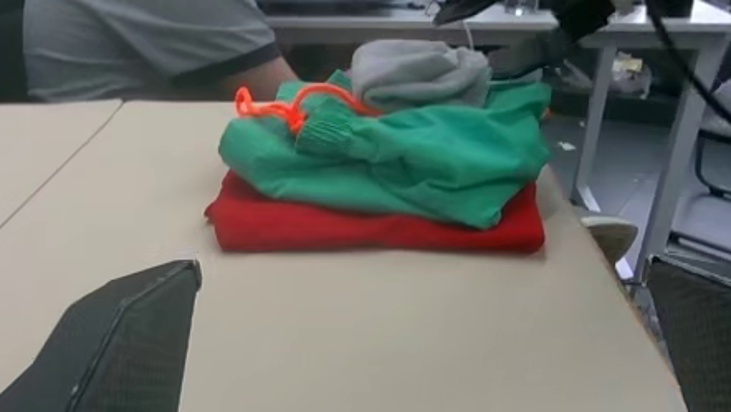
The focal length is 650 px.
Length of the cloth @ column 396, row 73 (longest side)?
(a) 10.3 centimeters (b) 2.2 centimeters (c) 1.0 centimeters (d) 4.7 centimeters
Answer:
(a) 10.3 centimeters
